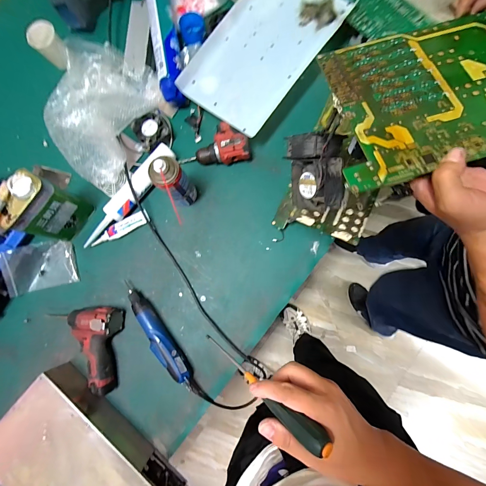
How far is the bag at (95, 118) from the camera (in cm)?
68.0
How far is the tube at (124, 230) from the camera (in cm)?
68.3
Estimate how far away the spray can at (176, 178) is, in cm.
60.2
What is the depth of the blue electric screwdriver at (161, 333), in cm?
63.6
